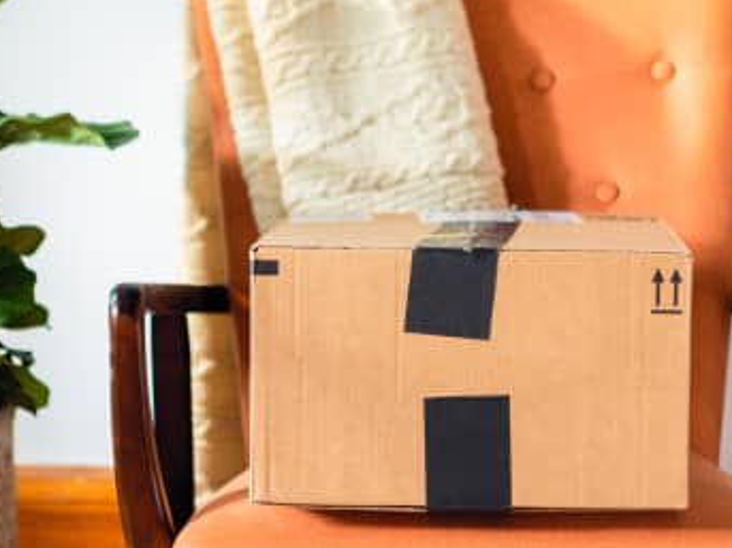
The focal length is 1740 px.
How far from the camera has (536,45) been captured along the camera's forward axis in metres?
2.01

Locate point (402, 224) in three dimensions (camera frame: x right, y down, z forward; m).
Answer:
(0.03, -0.05, 1.63)

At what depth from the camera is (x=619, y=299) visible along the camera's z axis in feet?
4.75

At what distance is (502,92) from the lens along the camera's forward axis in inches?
79.3

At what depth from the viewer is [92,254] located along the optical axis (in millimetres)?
2354

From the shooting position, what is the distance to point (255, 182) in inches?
75.4

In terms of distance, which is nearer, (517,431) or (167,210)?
(517,431)

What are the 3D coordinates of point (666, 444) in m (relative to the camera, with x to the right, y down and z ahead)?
(0.26, 0.15, 1.46)

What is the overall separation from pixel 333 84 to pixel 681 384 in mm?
637

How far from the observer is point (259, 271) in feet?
4.81

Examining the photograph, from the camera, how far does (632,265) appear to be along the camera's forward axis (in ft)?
4.74

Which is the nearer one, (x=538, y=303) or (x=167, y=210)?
(x=538, y=303)

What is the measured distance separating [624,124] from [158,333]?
0.58 metres

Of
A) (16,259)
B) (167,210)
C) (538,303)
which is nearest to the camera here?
(538,303)

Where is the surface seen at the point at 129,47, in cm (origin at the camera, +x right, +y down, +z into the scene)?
(-31, -29, 230)

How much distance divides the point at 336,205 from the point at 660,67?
1.34 ft

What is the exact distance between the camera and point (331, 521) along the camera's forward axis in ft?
4.98

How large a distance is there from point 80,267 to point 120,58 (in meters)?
0.29

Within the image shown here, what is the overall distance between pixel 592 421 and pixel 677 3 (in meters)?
0.68

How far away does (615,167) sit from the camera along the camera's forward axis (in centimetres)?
198

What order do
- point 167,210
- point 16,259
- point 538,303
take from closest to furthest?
point 538,303 → point 16,259 → point 167,210

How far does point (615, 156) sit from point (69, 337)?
32.4 inches

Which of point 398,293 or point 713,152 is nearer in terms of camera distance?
point 398,293
